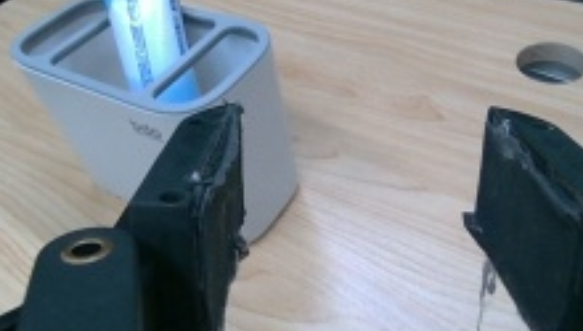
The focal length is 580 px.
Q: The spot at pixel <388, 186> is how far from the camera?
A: It's roughly 14.0 in from the lens.
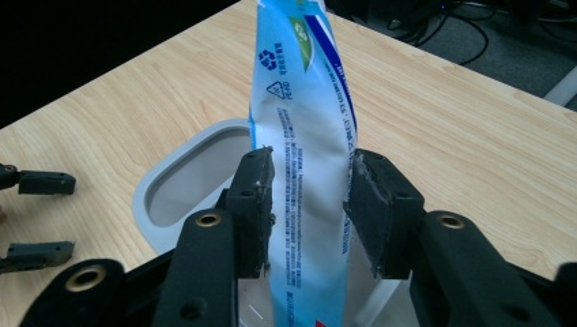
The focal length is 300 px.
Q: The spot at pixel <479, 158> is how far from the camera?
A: It's roughly 10.2 in from the lens.
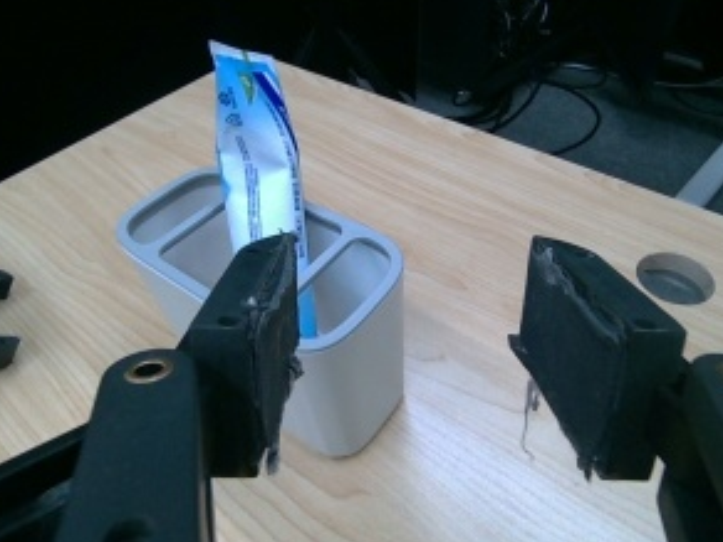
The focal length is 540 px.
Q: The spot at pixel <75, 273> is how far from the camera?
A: It's roughly 16.7 in from the lens.
